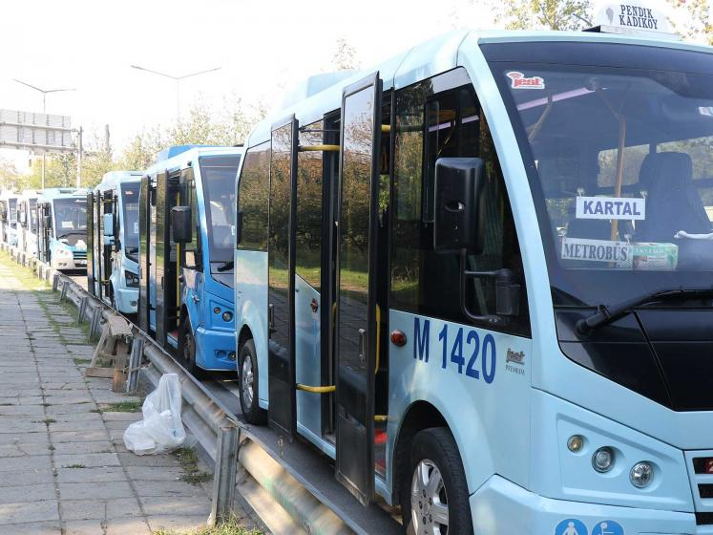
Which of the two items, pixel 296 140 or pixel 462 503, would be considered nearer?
pixel 462 503

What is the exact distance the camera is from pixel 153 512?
6303mm

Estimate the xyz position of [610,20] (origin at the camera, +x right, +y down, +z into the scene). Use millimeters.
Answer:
(1430, -1390, 5167)

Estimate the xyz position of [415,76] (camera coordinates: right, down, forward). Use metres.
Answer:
(0.34, -1.08, 5.23)

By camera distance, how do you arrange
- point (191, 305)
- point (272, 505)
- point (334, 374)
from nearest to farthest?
point (272, 505)
point (334, 374)
point (191, 305)

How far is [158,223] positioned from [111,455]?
668 cm

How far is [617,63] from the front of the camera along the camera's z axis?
4559mm

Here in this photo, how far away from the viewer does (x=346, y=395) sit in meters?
5.94

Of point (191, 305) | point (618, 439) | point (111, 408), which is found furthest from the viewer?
point (191, 305)

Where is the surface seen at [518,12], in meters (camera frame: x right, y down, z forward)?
(3.18, -4.98, 17.99)

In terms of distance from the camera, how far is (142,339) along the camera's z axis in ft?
36.1

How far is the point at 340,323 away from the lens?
19.9 feet

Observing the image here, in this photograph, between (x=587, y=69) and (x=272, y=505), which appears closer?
(x=587, y=69)

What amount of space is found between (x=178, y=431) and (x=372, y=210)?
11.2ft

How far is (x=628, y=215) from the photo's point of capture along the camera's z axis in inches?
165

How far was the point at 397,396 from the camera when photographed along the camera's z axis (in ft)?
17.7

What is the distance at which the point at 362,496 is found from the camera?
5.55 m

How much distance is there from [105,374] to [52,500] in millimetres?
4972

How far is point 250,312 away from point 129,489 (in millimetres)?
2513

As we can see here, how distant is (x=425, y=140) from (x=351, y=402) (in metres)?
1.77

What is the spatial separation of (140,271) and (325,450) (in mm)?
9844

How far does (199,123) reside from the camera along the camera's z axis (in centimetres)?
4359

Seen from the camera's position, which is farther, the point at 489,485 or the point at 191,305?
the point at 191,305
